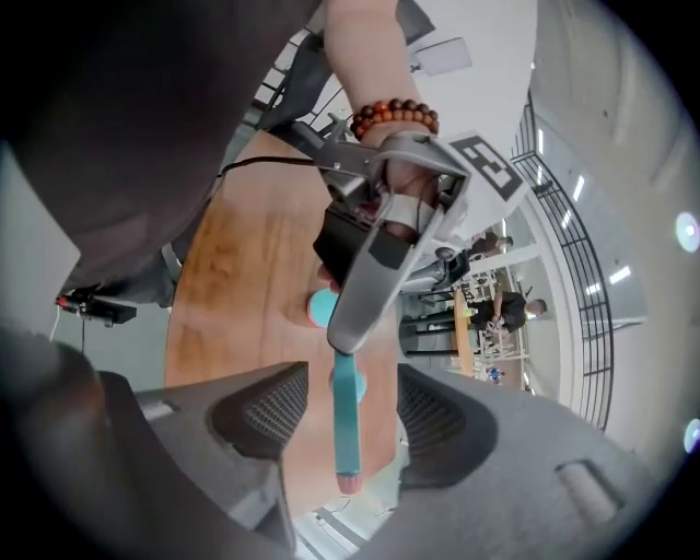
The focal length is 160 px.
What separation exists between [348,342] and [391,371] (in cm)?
46.9

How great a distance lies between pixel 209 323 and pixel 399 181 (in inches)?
12.47

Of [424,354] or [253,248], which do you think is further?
[424,354]

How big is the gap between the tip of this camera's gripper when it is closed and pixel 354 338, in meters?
0.02

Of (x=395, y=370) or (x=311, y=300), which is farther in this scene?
(x=395, y=370)

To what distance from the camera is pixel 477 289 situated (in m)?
3.16

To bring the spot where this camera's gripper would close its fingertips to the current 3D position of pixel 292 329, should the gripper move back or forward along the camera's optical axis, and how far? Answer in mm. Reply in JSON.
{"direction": "forward", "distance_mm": 204}

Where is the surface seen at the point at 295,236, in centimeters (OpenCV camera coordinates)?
(-12.9, -10.0, 36.4)

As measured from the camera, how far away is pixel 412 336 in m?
2.05

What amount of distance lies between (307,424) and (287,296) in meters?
0.27

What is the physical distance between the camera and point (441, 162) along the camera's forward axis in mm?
97

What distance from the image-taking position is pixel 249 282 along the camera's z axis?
27.5cm

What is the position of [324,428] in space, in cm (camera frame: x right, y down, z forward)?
(-6.1, 32.8, 29.2)

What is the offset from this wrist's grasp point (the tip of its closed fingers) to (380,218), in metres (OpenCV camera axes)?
(0.027, -0.097, 0.006)

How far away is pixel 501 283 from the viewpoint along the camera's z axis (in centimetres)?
282.8

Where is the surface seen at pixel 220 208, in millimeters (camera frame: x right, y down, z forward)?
(-253, -139, 255)

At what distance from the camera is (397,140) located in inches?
4.07

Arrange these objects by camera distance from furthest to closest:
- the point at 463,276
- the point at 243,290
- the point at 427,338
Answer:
1. the point at 427,338
2. the point at 463,276
3. the point at 243,290

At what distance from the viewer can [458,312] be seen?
53.74 inches

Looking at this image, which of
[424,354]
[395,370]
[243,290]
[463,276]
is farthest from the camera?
[424,354]

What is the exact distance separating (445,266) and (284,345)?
5.437 ft

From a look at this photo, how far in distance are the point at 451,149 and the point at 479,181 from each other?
3.3cm

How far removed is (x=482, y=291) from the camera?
3.08m

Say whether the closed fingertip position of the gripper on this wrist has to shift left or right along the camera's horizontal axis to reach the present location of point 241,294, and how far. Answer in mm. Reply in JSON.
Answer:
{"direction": "left", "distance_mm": 187}

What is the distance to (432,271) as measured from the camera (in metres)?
1.51

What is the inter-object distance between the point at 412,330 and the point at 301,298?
205.4 centimetres

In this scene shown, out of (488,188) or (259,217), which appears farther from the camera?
(259,217)
